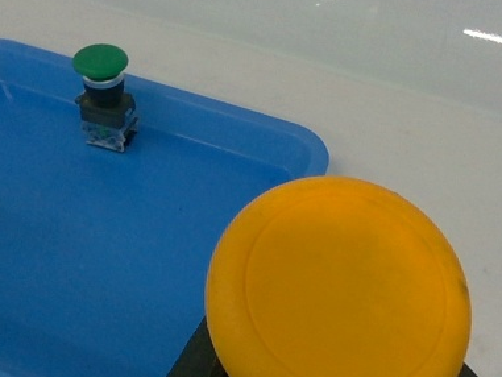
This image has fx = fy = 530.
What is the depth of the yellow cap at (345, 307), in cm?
7.5
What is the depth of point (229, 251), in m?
0.075
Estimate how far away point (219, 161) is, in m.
0.416
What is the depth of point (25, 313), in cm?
31.5
